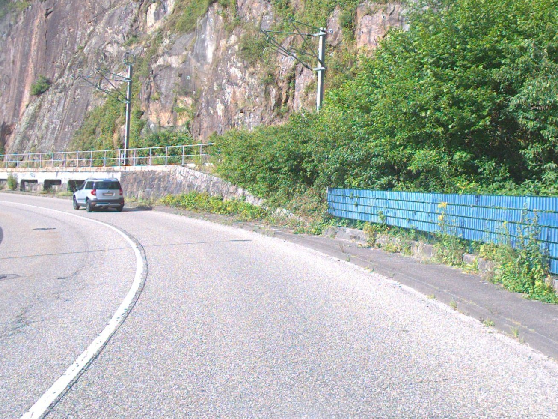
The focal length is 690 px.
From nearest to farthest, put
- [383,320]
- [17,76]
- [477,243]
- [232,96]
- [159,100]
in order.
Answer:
[383,320] → [477,243] → [232,96] → [159,100] → [17,76]

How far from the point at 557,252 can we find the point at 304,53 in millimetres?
29013

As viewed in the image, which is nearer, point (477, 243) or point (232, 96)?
point (477, 243)

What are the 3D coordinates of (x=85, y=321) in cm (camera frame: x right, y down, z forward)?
(-234, 130, 863)

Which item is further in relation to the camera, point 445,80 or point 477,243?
point 445,80

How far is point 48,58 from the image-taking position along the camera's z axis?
77310mm

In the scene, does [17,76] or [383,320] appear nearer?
[383,320]

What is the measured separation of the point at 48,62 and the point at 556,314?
252ft

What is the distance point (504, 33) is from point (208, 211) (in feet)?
67.2

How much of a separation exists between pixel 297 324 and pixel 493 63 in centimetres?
998

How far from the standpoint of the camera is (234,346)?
7.06m

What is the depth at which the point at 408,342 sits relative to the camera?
6999 mm

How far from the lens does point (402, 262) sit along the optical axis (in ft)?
44.0

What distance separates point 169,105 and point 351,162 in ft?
123

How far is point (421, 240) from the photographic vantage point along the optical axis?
14.9 m

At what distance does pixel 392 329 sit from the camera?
7712 mm

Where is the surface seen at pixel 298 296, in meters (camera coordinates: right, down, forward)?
(0.28, 1.20, 10.08)

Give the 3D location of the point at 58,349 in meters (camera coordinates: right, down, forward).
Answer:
(-2.22, 1.35, 7.20)

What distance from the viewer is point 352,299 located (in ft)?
32.2

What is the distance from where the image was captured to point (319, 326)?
789 cm

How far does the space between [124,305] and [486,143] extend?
1276cm

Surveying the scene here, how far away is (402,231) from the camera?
16106 mm

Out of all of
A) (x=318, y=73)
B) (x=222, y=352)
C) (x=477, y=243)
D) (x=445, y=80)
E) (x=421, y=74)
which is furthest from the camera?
(x=318, y=73)
